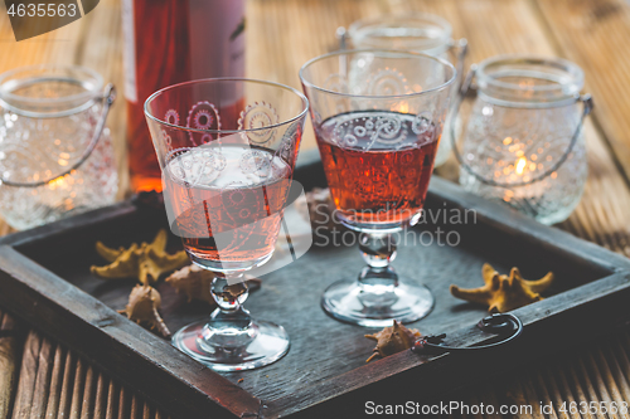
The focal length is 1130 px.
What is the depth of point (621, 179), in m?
0.813
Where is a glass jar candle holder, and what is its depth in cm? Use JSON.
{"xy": [526, 135], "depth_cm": 74.2}
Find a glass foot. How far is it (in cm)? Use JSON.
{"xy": [233, 356], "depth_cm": 57.8}
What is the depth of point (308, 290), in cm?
64.4
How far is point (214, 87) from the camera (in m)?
0.591
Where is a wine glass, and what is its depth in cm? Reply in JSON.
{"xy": [228, 199], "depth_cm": 54.0}
